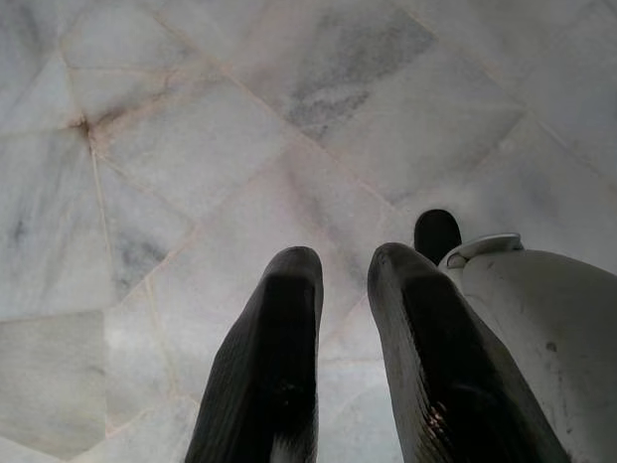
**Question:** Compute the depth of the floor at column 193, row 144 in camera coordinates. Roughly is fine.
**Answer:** Close to 0.69 meters.

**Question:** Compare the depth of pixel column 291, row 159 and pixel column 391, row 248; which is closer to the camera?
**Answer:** Closer: pixel column 391, row 248

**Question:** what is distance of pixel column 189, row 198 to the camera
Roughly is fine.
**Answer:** It's 0.69 meters away.

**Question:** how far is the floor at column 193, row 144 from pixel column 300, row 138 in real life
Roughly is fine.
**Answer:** About 0.18 meters, straight-line.

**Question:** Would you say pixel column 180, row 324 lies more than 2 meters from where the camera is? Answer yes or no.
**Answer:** no

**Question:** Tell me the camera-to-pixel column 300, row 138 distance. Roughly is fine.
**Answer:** Close to 0.67 meters.

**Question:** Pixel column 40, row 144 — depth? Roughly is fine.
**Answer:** About 0.72 meters from the camera.

